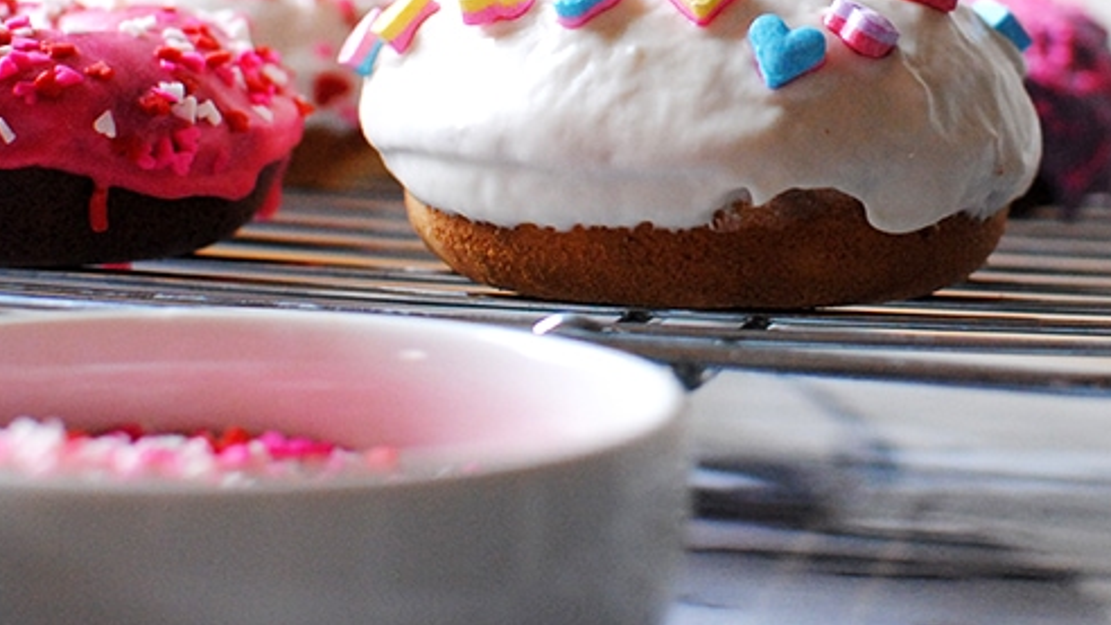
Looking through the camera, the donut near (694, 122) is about 15.4 in away.
